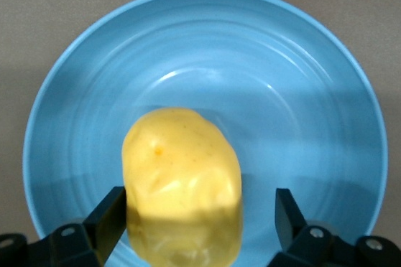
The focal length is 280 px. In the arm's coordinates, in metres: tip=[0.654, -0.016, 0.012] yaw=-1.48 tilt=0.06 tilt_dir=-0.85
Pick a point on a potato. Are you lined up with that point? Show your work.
Potato: pixel (182, 181)
Spot straight below the gripper: (204, 196)
Error right in the picture: about -0.009 m
Error up in the picture: about 0.026 m
Picture right, in the arm's axes = (cos(yaw), sin(yaw)) = (cos(-1.48), sin(-1.48)) = (0.091, -0.996)
Picture up, in the arm's axes = (-sin(yaw), cos(yaw)) = (0.996, 0.091)
Move = error right * picture right + error up * picture up = -0.009 * (0.091, -0.996) + 0.026 * (0.996, 0.091) = (0.025, 0.011) m
New position = tip + move = (0.654, -0.016) + (0.025, 0.011) = (0.679, -0.005) m
Distance to move = sqrt(0.025^2 + 0.011^2) = 0.027 m
Lined up (within 0.02 m)? 0.027 >= 0.02, so no
